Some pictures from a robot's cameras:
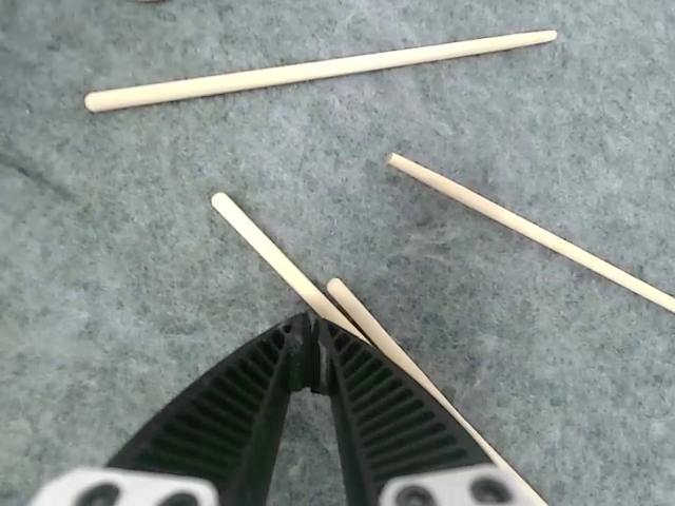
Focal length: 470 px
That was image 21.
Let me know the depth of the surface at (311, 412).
15.0 centimetres.

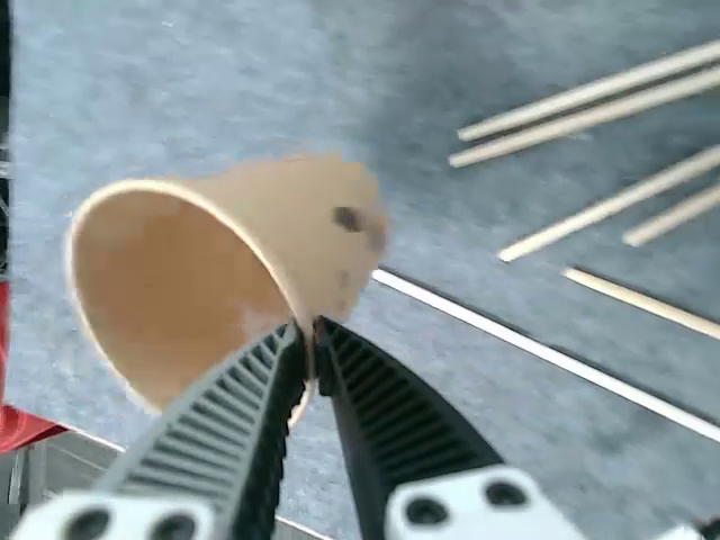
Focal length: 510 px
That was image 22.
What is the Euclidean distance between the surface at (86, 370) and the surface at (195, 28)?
22.9 centimetres.

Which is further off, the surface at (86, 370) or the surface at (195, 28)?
The surface at (86, 370).

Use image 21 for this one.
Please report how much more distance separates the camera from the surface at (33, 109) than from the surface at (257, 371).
3.5 centimetres.

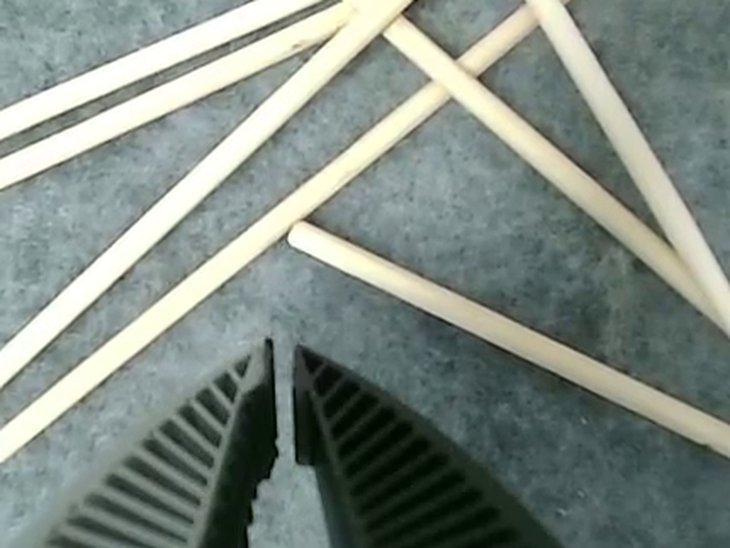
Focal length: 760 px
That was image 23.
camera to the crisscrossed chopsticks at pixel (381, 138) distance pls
16.2 centimetres.

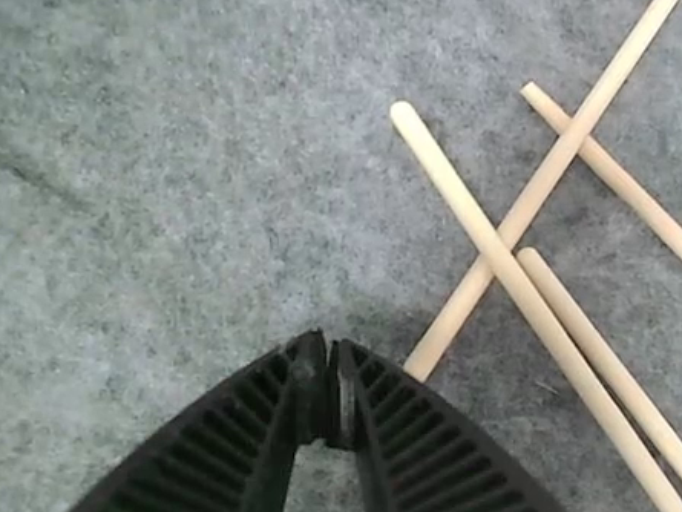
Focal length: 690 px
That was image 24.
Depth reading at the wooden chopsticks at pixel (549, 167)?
17.1 centimetres.

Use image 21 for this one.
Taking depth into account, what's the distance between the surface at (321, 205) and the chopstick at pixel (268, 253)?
2.7 centimetres.

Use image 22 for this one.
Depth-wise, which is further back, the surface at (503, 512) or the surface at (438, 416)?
The surface at (438, 416).

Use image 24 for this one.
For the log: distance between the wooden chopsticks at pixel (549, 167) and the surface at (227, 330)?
8.8 centimetres.

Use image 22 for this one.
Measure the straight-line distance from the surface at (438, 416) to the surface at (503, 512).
2.4 centimetres.

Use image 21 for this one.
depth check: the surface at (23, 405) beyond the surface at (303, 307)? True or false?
False.

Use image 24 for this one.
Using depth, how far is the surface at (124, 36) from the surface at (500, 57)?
9.3 centimetres.

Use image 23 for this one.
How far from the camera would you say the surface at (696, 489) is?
15.2 centimetres.

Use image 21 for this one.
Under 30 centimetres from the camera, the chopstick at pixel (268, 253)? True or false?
True.

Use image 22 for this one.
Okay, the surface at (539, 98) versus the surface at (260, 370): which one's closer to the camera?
The surface at (260, 370).

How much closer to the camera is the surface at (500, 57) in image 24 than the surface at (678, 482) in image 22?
4.7 centimetres.

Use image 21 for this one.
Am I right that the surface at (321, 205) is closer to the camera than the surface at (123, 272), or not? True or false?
False.

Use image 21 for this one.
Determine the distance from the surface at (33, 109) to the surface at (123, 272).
5.6 centimetres.

